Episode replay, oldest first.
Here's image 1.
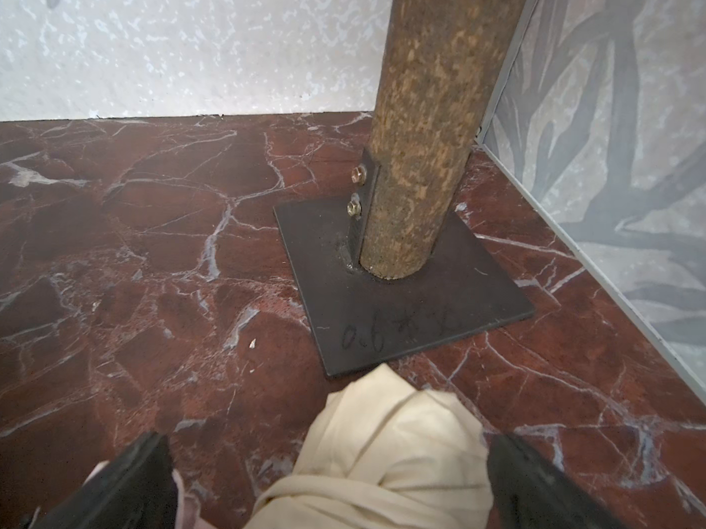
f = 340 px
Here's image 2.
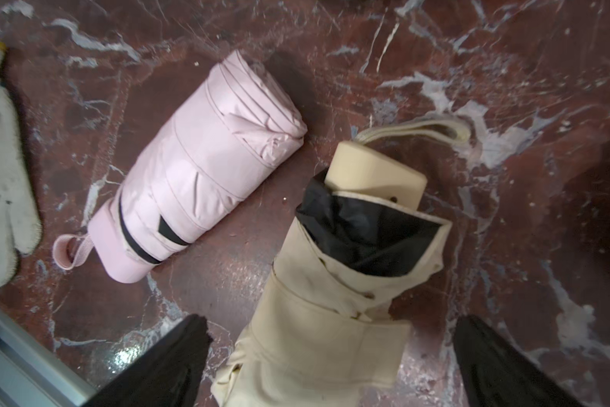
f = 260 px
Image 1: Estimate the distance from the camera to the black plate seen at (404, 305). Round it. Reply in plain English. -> From the lens, the black plate seen at (404, 305) is about 22 cm away.
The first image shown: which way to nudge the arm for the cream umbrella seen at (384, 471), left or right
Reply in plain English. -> For alignment with the cream umbrella seen at (384, 471), the direction of travel is right.
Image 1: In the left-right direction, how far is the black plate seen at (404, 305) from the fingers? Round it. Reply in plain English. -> The off-center distance of the black plate seen at (404, 305) from the gripper centerline is 5 cm to the right.
